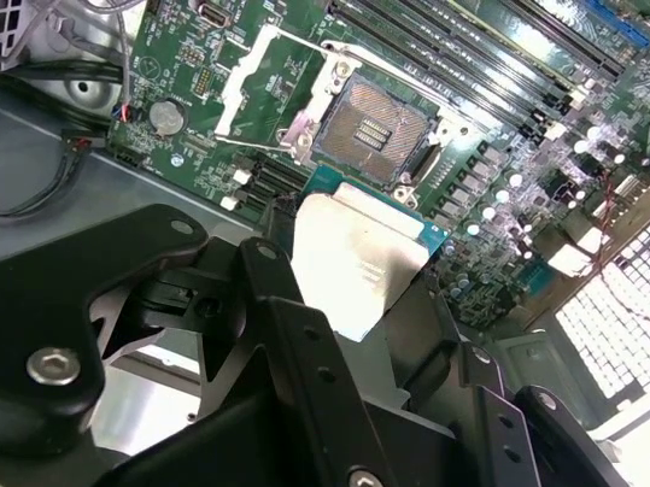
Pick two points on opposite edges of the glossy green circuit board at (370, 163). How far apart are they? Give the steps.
Actual size ≈ 31.4 cm
Endpoints: (136, 163), (640, 163)
Size in pixels = 640 − 136 = 504 px
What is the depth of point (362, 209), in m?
0.14
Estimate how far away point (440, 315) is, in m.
0.14
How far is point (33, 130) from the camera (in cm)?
28.2
